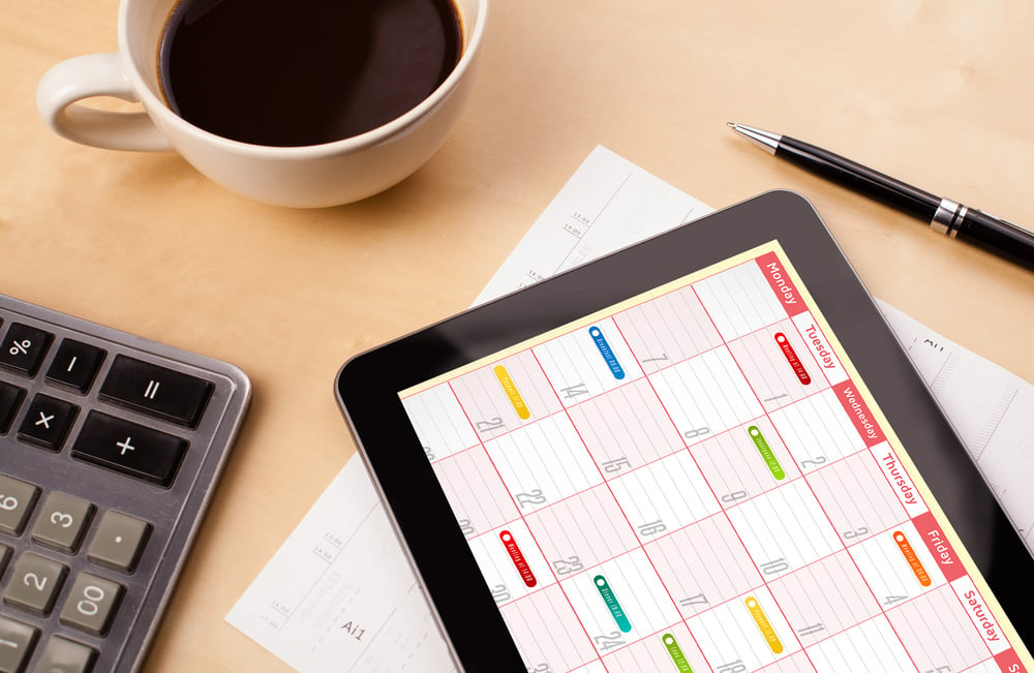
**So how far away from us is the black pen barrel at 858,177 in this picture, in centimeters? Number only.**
39.3

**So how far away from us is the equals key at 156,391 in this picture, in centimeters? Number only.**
35.7

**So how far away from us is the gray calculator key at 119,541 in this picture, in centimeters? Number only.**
34.4

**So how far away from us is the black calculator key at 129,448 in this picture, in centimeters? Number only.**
35.4

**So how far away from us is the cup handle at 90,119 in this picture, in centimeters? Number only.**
36.3

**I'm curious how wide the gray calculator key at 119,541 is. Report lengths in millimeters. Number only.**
15

